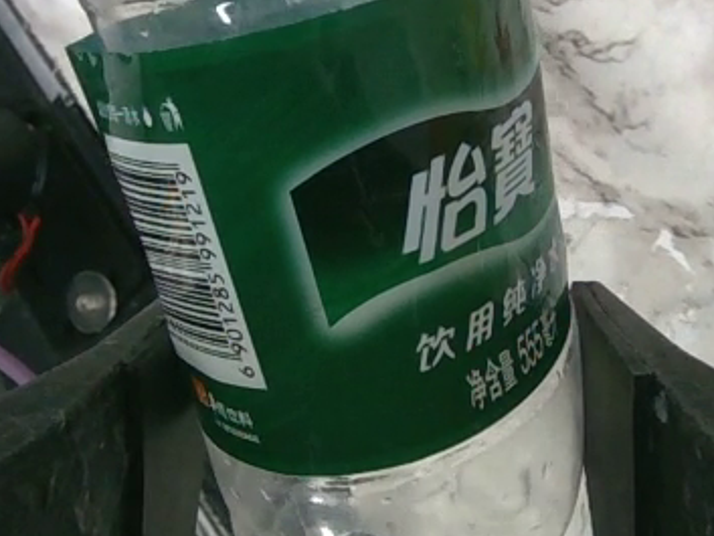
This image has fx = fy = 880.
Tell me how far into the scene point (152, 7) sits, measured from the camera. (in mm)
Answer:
About 93mm.
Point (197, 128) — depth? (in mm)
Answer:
About 94mm.
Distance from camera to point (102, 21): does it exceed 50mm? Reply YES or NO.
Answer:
YES.
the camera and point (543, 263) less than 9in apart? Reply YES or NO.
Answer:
YES.
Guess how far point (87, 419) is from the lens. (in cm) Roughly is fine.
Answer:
About 9cm.
